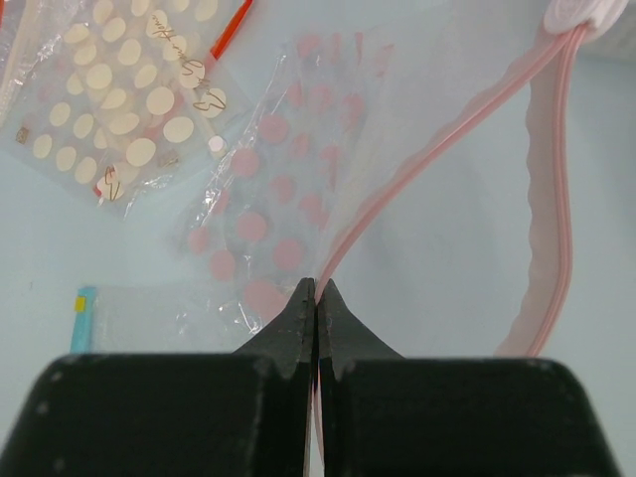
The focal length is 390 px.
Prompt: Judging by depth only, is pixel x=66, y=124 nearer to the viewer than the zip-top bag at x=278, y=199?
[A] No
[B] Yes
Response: A

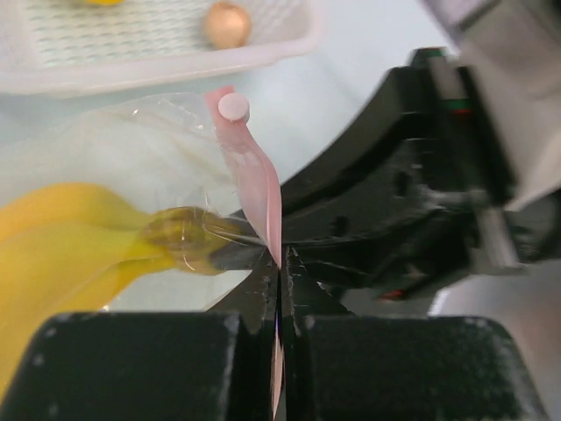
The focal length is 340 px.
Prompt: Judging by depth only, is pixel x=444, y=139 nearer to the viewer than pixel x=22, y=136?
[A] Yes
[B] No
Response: A

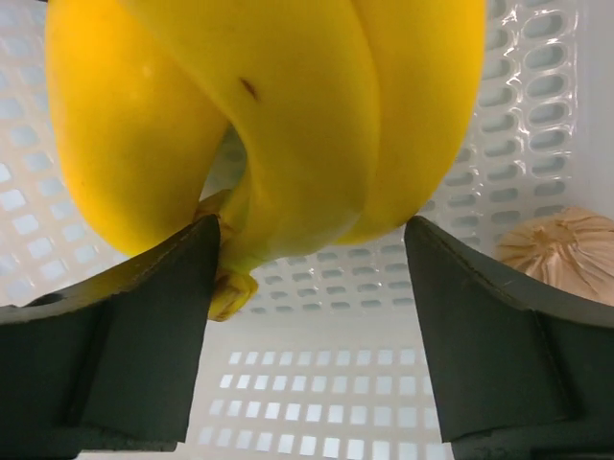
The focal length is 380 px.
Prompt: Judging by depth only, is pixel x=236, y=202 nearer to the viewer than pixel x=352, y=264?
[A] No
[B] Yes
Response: B

